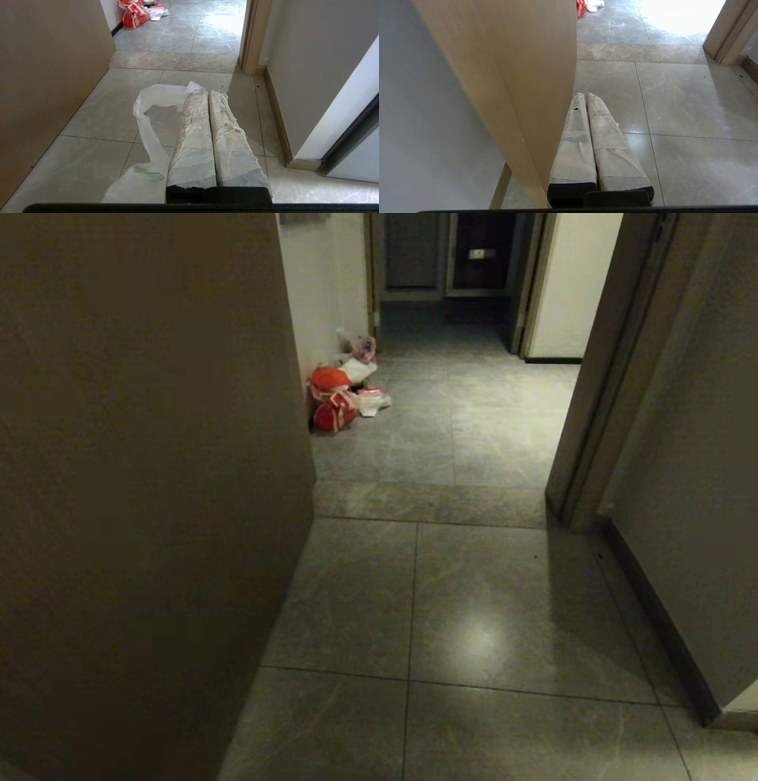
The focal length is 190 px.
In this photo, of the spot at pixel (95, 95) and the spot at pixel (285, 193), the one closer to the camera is the spot at pixel (285, 193).
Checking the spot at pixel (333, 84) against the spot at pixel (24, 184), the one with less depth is the spot at pixel (333, 84).
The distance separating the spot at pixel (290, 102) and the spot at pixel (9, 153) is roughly 114.7cm.
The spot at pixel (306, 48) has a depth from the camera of 70.1cm.
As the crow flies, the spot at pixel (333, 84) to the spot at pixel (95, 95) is 117.1cm.
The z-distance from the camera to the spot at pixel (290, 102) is 82.1cm.
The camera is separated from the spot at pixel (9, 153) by 73.8cm.
